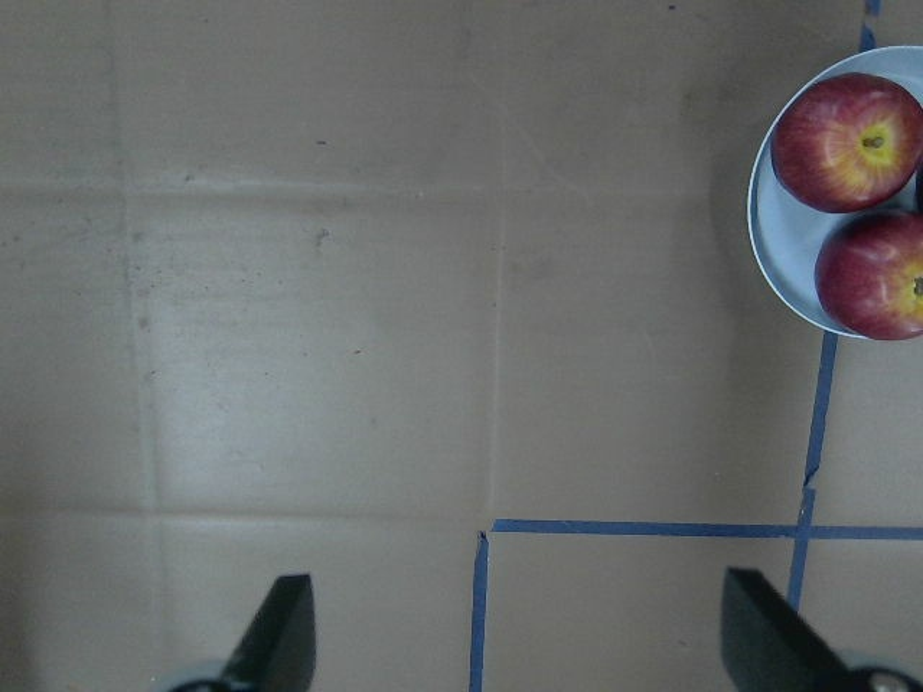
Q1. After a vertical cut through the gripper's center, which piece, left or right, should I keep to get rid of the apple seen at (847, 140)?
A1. left

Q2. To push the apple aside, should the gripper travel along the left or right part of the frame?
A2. right

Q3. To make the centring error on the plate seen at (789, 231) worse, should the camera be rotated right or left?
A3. left

